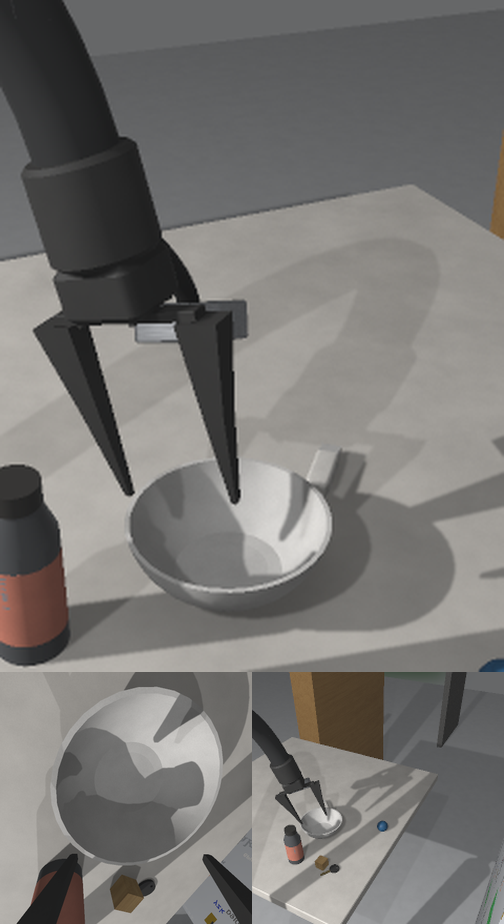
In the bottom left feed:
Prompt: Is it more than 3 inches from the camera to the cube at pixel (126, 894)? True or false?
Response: true

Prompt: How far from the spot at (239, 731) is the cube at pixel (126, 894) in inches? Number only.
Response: 8.4

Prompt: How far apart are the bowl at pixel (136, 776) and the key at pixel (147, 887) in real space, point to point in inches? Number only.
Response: 6.2

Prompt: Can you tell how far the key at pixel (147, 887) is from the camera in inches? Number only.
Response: 8.1

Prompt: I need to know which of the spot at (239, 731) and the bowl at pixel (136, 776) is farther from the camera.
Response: spot at (239, 731)

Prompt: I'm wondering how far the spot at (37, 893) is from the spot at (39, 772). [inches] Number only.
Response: 3.9

